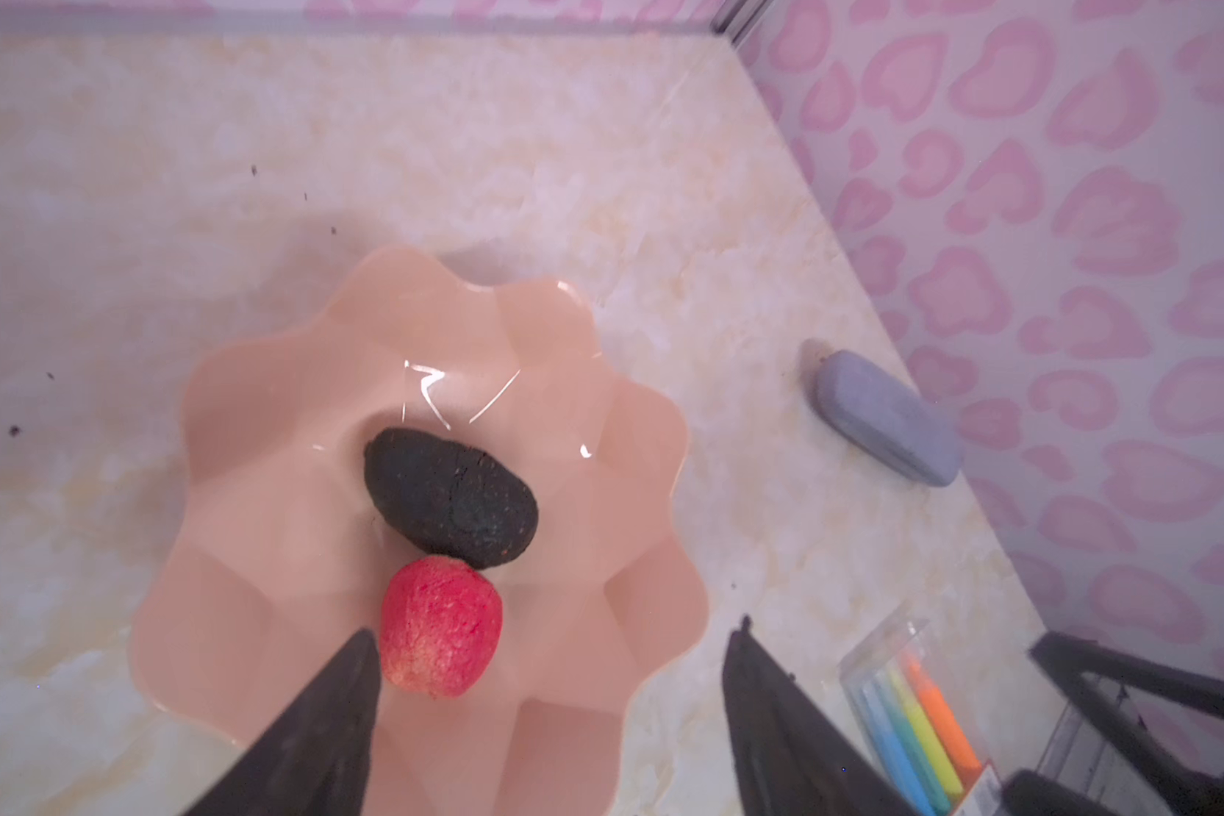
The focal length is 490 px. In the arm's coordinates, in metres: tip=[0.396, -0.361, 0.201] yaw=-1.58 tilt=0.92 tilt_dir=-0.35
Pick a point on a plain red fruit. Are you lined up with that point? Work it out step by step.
Plain red fruit: at (441, 612)
Going straight down, the gripper lands at: (417, 622)
Error right in the image ~ 0.010 m
Error up in the image ~ 0.003 m
Image right, in the arm's axes = (cos(yaw), sin(yaw)) = (cos(-1.58), sin(-1.58)) = (-0.009, -1.000)
Image up, in the arm's axes = (-sin(yaw), cos(yaw)) = (1.000, -0.009)
Move = error right * image right + error up * image up = 0.010 * (-0.009, -1.000) + 0.003 * (1.000, -0.009) = (0.003, -0.010) m
New position = tip + move = (0.396, -0.361) + (0.003, -0.010) = (0.399, -0.371) m
Distance to move = sqrt(0.003**2 + (-0.010)**2) = 0.010 m
Lined up (within 0.02 m)? 0.010 < 0.02, so yes
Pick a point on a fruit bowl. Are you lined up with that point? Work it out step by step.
Fruit bowl: at (475, 364)
Going straight down, the gripper lands at: (417, 622)
Error right in the image ~ 0.027 m
Error up in the image ~ 0.124 m
Image right, in the arm's axes = (cos(yaw), sin(yaw)) = (cos(-1.58), sin(-1.58)) = (-0.009, -1.000)
Image up, in the arm's axes = (-sin(yaw), cos(yaw)) = (1.000, -0.009)
Move = error right * image right + error up * image up = 0.027 * (-0.009, -1.000) + 0.124 * (1.000, -0.009) = (0.124, -0.028) m
New position = tip + move = (0.396, -0.361) + (0.124, -0.028) = (0.520, -0.389) m
Distance to move = sqrt(0.124**2 + (-0.028)**2) = 0.127 m
Lined up (within 0.02 m)? 0.127 >= 0.02, so no
